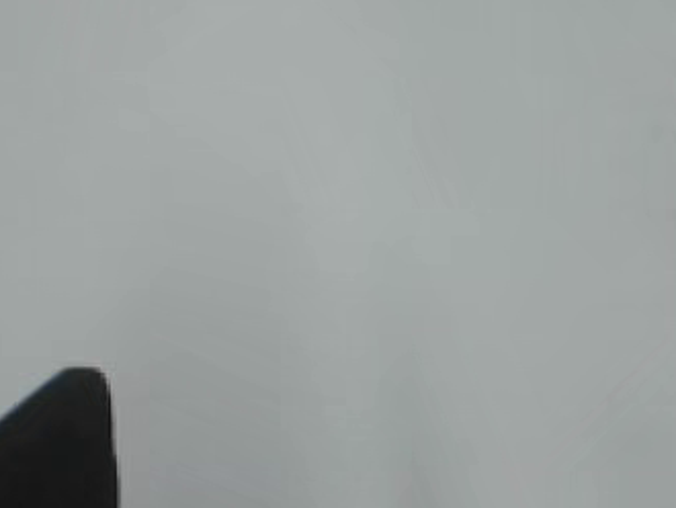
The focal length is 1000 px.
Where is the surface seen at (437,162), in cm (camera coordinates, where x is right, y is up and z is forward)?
(4.8, 4.4, 48.8)

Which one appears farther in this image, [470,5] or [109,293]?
[470,5]

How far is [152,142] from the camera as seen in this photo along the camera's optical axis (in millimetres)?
511

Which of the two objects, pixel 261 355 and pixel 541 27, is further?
pixel 541 27

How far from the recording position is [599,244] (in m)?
0.448

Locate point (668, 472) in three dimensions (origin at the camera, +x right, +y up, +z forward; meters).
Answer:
(0.122, -0.080, 0.378)

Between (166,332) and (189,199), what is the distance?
0.248 feet

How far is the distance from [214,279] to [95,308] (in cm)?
5.1

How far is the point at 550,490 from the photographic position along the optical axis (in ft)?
1.237

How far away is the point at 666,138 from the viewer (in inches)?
19.18

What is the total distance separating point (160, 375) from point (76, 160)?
0.139 meters

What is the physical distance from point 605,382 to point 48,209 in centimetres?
26.6

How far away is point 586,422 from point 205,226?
0.630ft

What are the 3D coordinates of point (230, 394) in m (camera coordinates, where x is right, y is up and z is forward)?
(-0.042, -0.055, 0.414)

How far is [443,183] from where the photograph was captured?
1.571 ft

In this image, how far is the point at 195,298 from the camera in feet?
1.462

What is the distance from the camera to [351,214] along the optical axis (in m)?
0.471

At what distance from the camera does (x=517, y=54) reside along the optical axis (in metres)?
0.537

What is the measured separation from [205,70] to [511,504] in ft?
0.945

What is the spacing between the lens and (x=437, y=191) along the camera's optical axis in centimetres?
47.5

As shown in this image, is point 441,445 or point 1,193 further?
point 1,193
